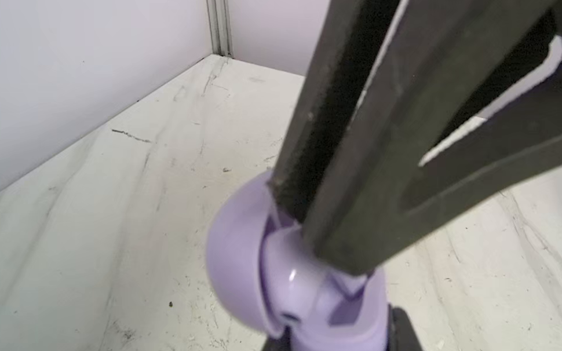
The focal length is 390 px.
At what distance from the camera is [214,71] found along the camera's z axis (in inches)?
29.77

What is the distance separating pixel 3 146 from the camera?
1.818 feet

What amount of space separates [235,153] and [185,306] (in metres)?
0.219

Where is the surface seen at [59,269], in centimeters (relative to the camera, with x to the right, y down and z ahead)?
(-21.4, 8.1, 44.8)

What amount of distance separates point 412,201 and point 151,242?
1.420 feet

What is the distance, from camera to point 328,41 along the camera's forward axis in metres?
0.069

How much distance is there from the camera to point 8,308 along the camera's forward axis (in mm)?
421

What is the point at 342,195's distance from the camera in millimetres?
64

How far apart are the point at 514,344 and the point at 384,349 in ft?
1.148

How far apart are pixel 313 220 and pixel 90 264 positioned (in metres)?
0.433

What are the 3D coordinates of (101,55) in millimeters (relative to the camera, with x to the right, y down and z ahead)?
(-268, -175, 628)

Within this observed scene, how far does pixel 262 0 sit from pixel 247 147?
13.48 inches

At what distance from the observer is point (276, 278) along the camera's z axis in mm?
80

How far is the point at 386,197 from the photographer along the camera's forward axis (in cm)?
6.4

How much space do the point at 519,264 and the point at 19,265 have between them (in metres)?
0.517

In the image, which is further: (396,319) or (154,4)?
(154,4)

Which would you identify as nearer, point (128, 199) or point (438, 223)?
point (438, 223)

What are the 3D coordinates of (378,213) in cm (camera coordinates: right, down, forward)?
(1.7, 0.6, 6.6)

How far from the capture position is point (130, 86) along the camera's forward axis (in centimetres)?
69.9

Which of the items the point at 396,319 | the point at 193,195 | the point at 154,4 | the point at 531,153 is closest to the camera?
the point at 531,153

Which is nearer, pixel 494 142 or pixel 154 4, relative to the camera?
pixel 494 142

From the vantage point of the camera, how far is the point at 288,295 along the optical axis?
0.262 feet

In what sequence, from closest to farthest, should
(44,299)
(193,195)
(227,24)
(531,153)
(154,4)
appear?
1. (531,153)
2. (44,299)
3. (193,195)
4. (154,4)
5. (227,24)
